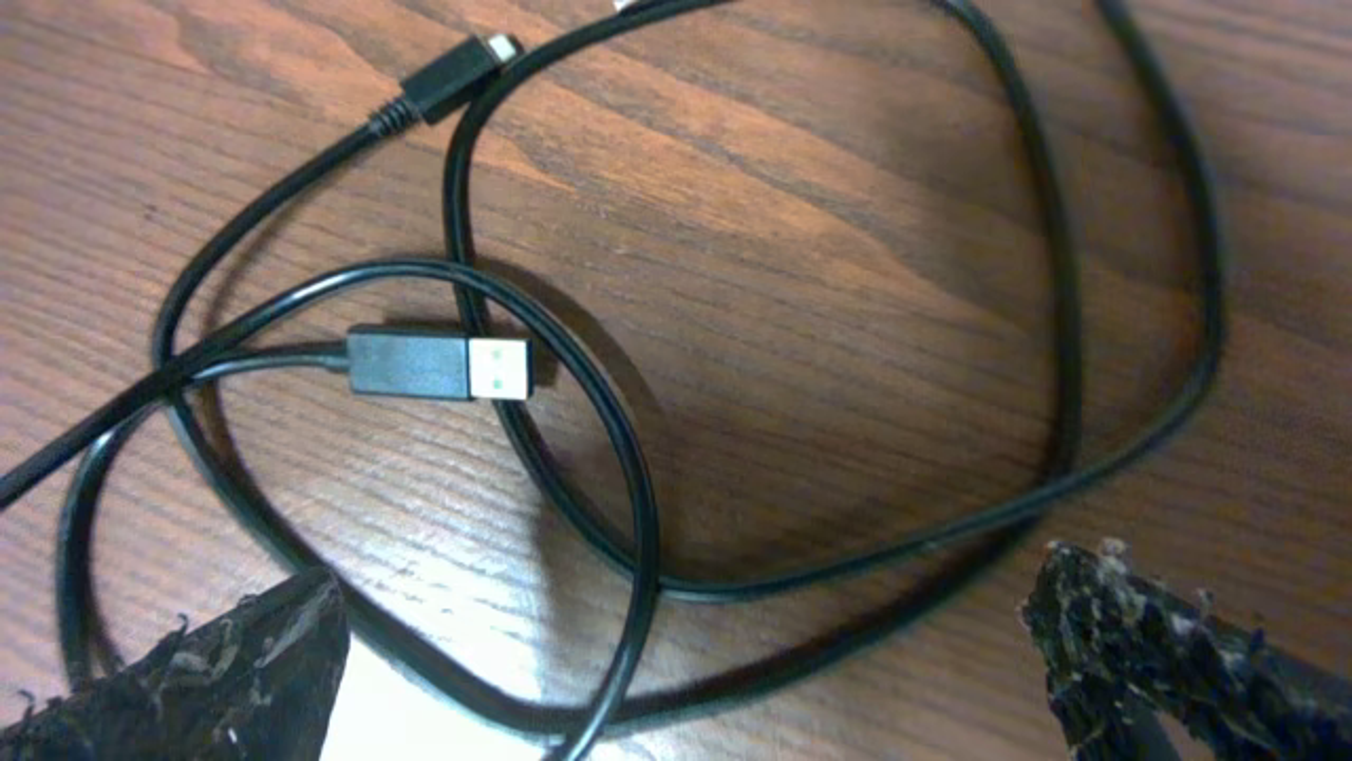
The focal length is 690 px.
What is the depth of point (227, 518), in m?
0.15
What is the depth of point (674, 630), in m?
0.14
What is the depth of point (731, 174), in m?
0.15
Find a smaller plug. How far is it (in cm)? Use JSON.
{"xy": [444, 81], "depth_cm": 15.2}
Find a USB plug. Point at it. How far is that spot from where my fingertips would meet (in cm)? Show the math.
Where the fingertips would meet: pixel (668, 629), depth ≈ 9.5 cm
USB plug: pixel (434, 364), depth ≈ 13.8 cm
Forward = object depth - fingertip depth = 13.8 - 9.5 = 4.3 cm
Right of the fingertips ≈ -4.7 cm
Down from the fingertips ≈ -3.7 cm
Total distance = sqrt(forward^2 + right^2 + down^2) = sqrt(4.3^2 + (-4.7)^2 + (-3.7)^2) = 7.4 cm
